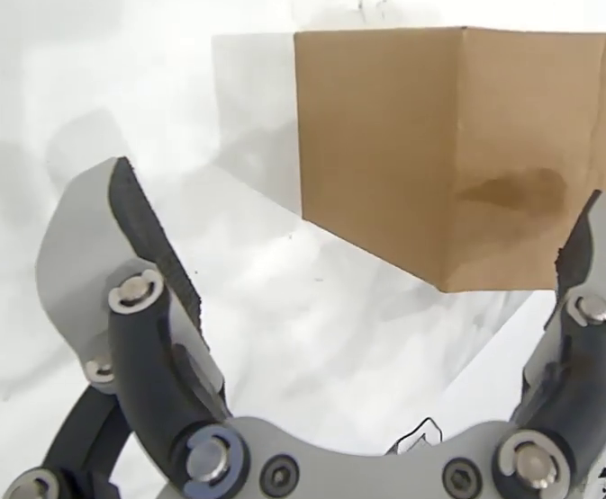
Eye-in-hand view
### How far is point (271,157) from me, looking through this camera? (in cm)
Roughly 17.5 cm.

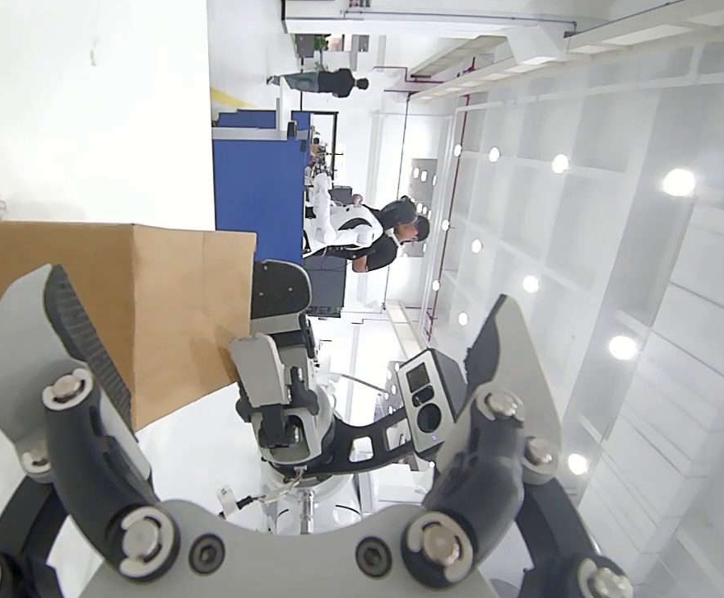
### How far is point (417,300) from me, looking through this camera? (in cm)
Roughly 760.0 cm.

